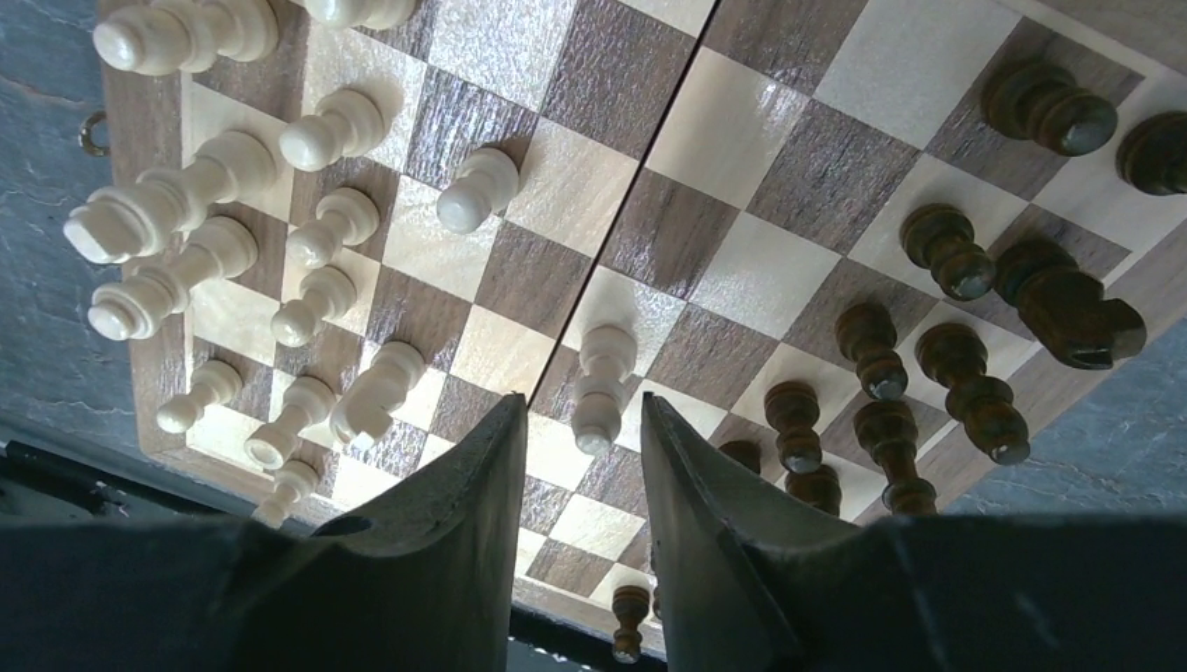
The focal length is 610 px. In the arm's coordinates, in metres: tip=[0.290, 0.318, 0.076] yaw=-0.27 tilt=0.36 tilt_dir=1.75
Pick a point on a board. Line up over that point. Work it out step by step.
Board: pixel (731, 136)
Going straight down, the gripper lands at: (591, 378)
Gap right in the picture ≈ 0.031 m
Gap up in the picture ≈ 0.057 m
Picture right, in the arm's axes = (cos(yaw), sin(yaw)) = (cos(-0.27), sin(-0.27)) = (0.964, -0.267)
Picture up, in the arm's axes = (-sin(yaw), cos(yaw)) = (0.267, 0.964)
Move = gap right × picture right + gap up × picture up = 0.031 × (0.964, -0.267) + 0.057 × (0.267, 0.964) = (0.045, 0.047) m
Goal = tip + move = (0.290, 0.318) + (0.045, 0.047) = (0.335, 0.365) m
Length of the move = √(0.045² + 0.047²) = 0.065 m
Lined up before the move (within 0.02 m)? 0.065 ≥ 0.02, so no
